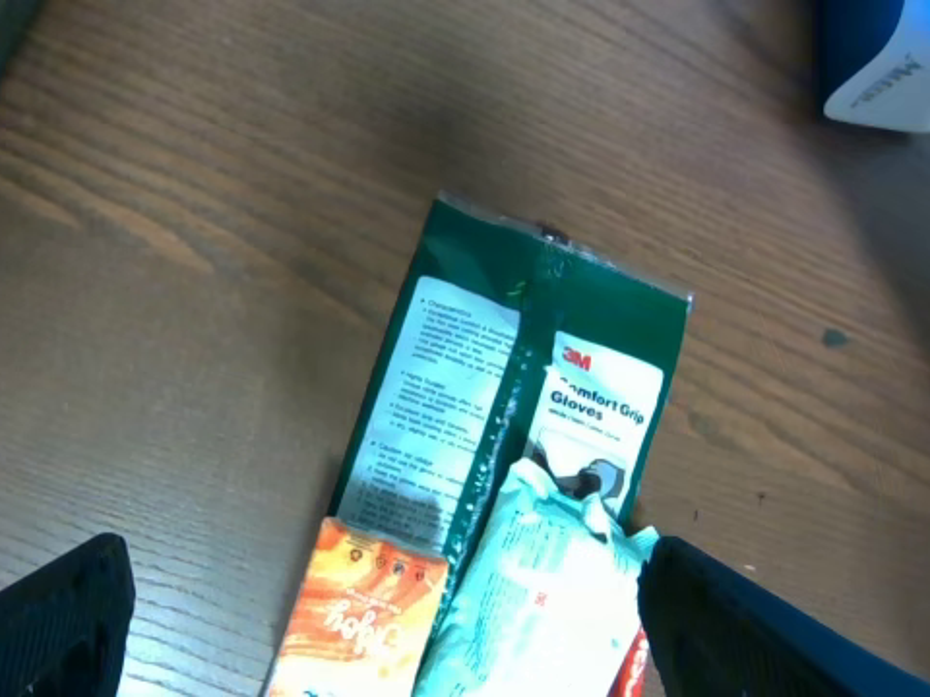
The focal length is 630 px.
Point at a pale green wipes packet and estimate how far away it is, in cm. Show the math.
Pixel: (539, 630)
Endpoints: (465, 574), (628, 646)
Size in the image = √((628 − 465)² + (646 − 574)²) = 178 px
Real size ≈ 7.3 cm
Depth = focal length × real size / size in the image = 630 × 7.3 / 178 = 25.8 cm
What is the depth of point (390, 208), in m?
0.298
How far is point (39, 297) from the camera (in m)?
0.264
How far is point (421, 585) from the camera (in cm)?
23.1
